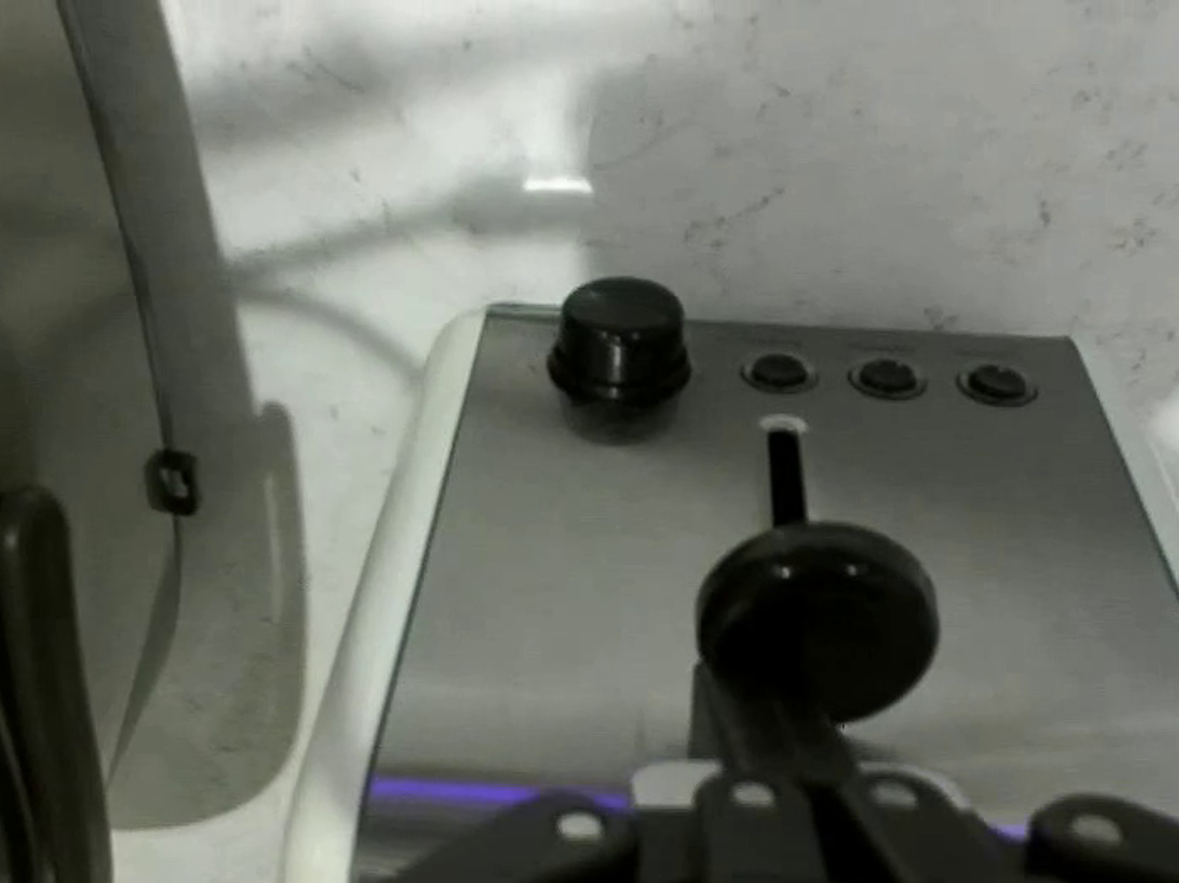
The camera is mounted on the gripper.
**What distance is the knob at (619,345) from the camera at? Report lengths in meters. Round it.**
0.24 meters

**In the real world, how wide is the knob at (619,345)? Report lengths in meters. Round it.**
0.03 meters

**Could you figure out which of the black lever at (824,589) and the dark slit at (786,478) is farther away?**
The dark slit

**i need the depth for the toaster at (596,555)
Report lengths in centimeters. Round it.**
22 centimeters

